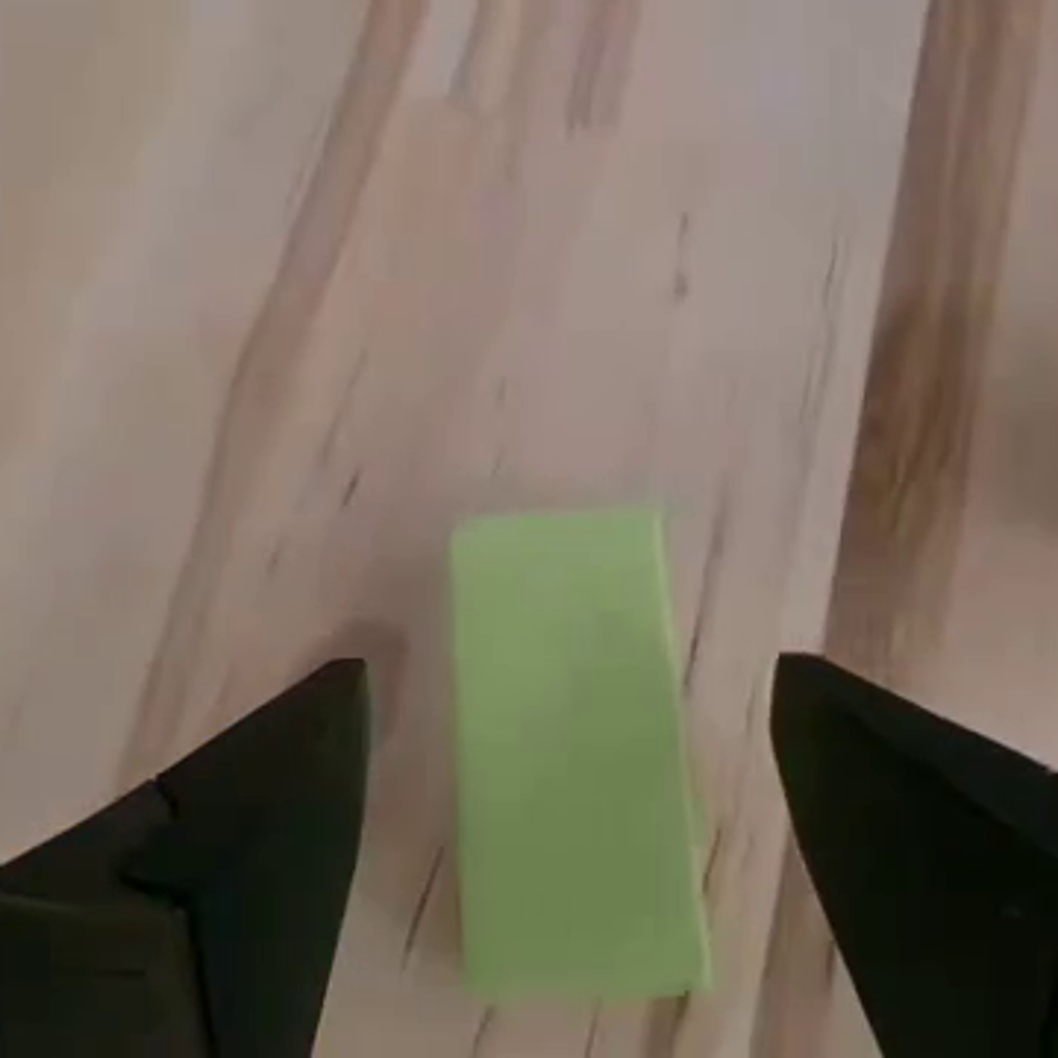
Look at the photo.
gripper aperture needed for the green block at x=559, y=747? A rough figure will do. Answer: Around 3 cm across.
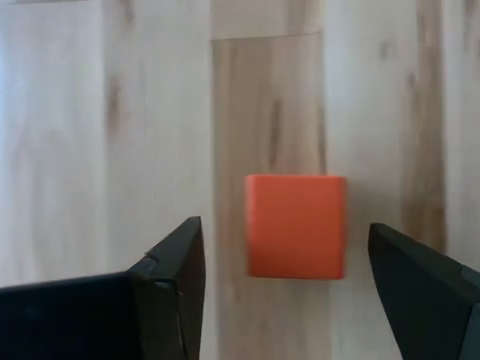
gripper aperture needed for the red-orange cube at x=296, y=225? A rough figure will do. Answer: Around 3 cm across.
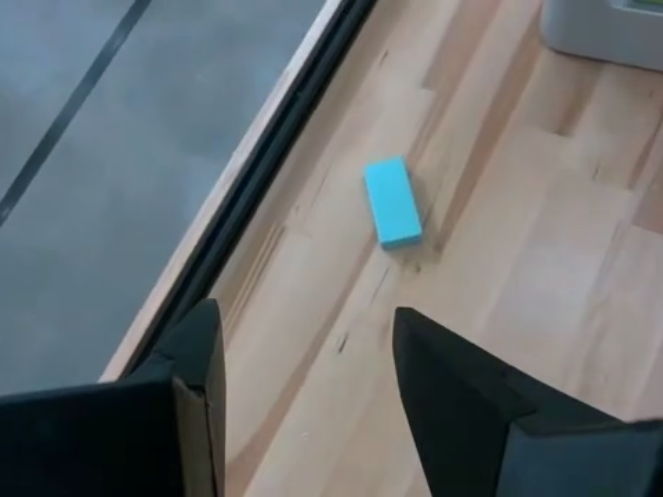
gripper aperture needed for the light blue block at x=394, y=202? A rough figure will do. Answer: Around 3 cm across.
